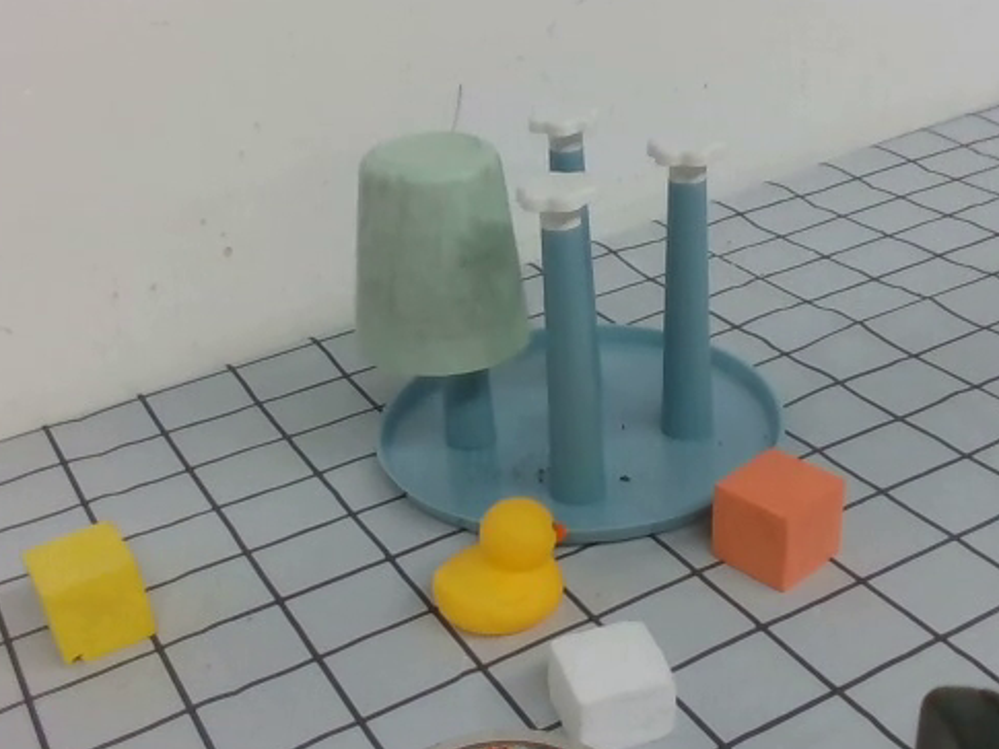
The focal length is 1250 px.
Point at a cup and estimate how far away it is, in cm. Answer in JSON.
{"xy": [437, 252], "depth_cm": 53.0}
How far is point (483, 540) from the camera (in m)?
0.485
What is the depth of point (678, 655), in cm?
46.8
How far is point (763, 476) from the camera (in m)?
0.498
